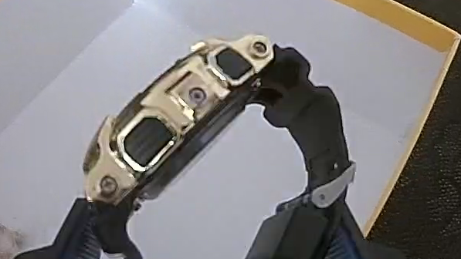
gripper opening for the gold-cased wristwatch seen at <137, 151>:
1.7 cm
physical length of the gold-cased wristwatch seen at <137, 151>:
5.1 cm
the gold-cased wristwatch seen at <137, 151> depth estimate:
9.4 cm
